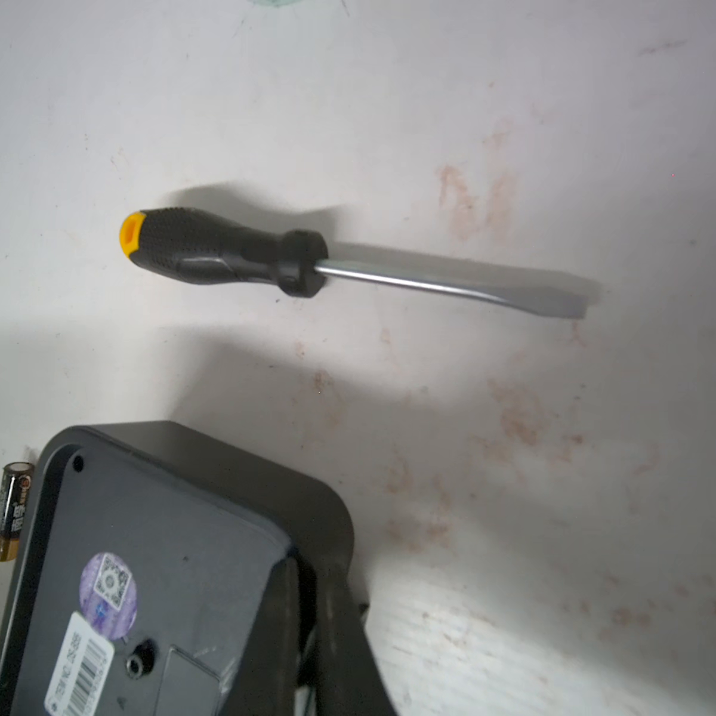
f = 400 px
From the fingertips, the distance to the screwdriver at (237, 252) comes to 9.0cm.
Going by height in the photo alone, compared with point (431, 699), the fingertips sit higher.
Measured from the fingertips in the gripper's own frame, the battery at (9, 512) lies 15.2cm to the left, 7.2cm down and 8.7cm forward.
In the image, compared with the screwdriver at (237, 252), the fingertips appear lower.
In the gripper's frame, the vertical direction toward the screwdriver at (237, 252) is up.
